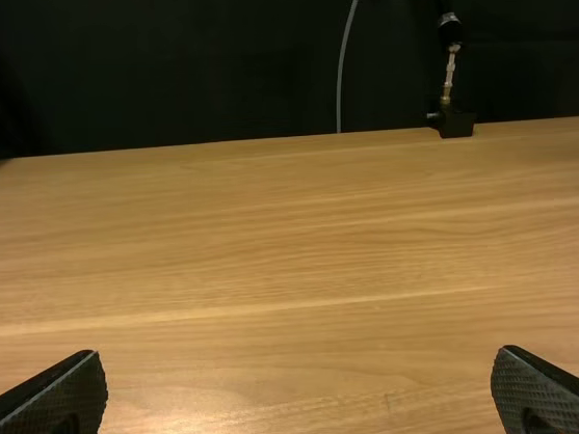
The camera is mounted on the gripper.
[INFO] closer to viewer point (222, 320) vs point (15, 279): Point (222, 320).
[INFO] point (58, 128) depth value: 26.0 inches.
[INFO] farther from camera (point (516, 161) vs point (317, 391)): Point (516, 161).
[INFO] estimated depth of point (42, 210): 17.8 inches.
